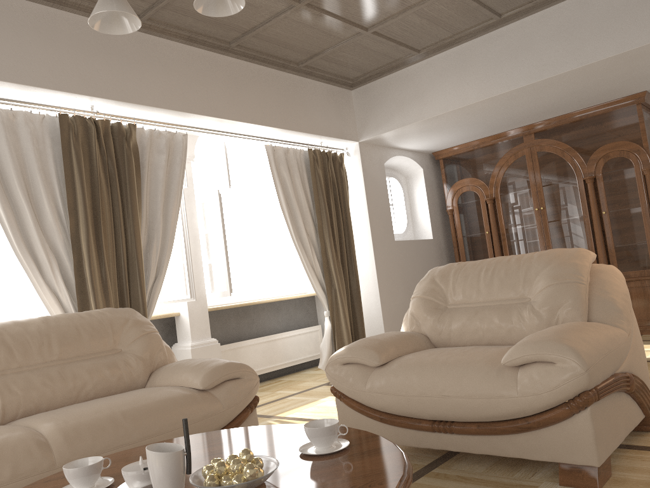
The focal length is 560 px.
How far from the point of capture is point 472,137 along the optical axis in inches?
251

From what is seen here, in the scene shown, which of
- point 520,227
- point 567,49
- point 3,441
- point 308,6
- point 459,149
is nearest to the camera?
point 3,441

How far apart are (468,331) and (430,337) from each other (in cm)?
24

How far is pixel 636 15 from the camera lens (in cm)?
415

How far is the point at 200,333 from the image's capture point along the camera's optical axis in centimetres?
473

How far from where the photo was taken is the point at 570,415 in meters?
2.10

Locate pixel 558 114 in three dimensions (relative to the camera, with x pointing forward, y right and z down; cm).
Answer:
(581, 241, -134)

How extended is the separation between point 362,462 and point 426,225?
5.46 m

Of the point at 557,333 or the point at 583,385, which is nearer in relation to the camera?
the point at 583,385

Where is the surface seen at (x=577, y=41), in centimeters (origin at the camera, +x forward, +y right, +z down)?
(442, 199, -159)

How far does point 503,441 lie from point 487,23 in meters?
3.71

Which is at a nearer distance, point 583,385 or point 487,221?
point 583,385

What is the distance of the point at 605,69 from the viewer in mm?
4564

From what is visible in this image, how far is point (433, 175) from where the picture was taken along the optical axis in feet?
22.8

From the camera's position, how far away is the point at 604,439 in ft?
6.96

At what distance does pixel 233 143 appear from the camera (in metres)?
5.33

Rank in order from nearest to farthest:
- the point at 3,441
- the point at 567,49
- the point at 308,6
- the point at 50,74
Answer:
the point at 3,441
the point at 50,74
the point at 308,6
the point at 567,49

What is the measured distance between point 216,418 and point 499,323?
1444mm

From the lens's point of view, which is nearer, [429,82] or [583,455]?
[583,455]

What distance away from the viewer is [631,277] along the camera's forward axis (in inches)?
217

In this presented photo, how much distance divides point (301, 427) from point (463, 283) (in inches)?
57.4

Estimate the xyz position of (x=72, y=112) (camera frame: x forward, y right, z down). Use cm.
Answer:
(378, -170, -89)

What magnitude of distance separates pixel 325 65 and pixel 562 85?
2100 mm
